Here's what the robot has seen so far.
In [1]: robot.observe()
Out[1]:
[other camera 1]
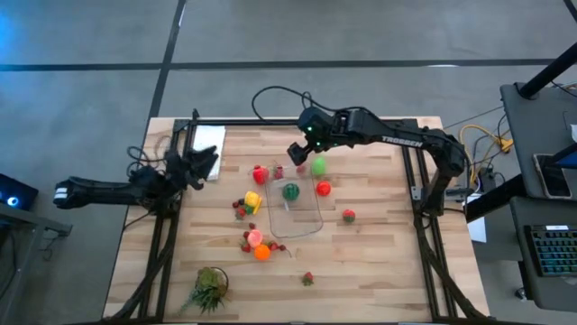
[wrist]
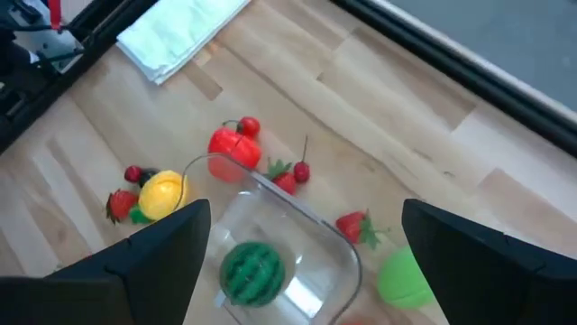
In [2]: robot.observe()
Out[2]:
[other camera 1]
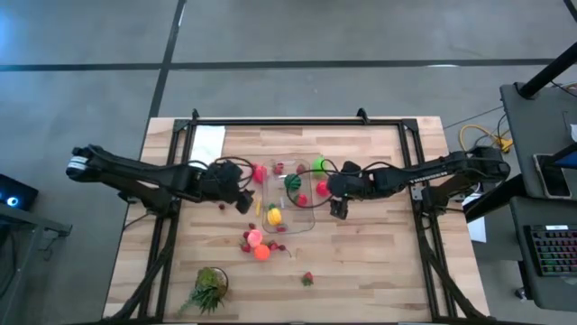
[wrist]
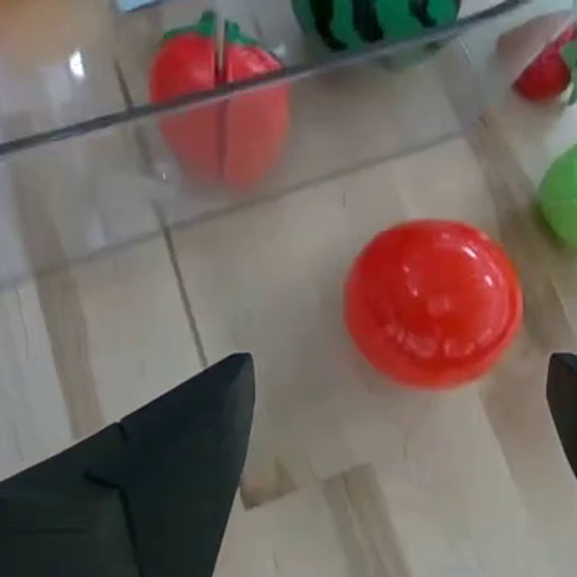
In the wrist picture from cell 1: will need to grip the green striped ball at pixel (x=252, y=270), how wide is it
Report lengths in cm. 6.1 centimetres
